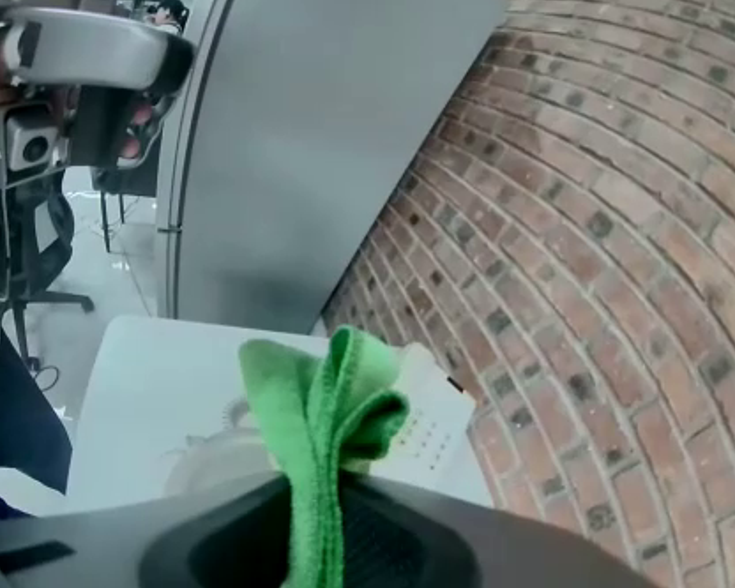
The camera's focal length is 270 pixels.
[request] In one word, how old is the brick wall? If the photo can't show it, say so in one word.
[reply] Unknown
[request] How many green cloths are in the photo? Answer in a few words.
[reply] Just one.
[request] How far is the green cloth seen at (313, 470) from where the picture was taken?
[reply] roughly 8.3 centimetres
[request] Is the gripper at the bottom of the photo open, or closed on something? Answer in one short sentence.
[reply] It is closed on a piece of fabric.
